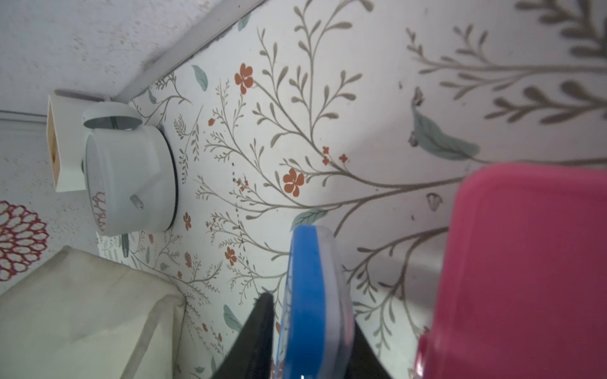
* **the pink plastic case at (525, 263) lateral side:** Right.
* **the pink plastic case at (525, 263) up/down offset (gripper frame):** Up by 4 centimetres.
